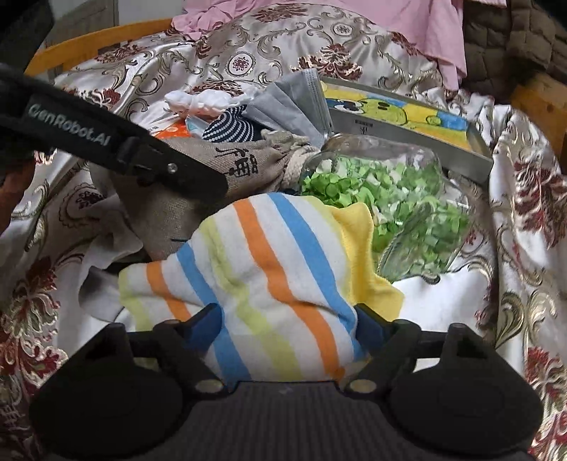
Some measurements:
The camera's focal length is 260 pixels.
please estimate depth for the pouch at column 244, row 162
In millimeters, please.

168 millimeters

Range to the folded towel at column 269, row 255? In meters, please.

0.116 meters

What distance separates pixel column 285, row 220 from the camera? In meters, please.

0.124 meters

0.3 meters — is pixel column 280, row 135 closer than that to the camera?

yes

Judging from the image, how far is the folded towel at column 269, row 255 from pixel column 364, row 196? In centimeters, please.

10.5 centimeters

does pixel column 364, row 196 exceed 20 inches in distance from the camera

no

